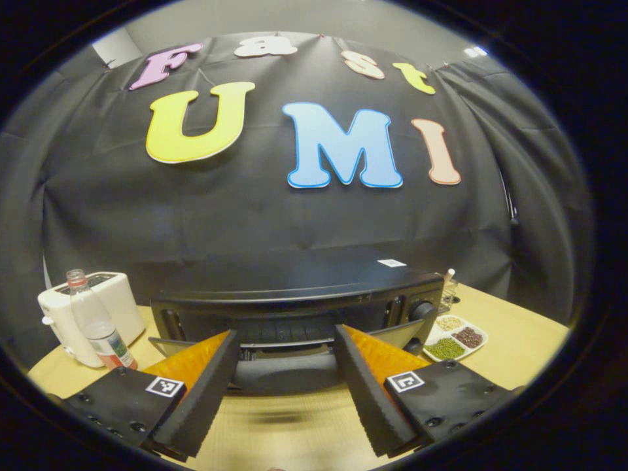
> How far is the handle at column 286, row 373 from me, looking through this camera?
around 13 cm
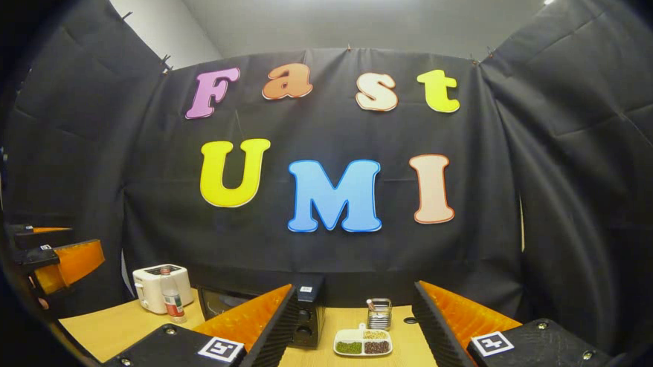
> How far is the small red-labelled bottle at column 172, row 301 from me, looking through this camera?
around 52 cm
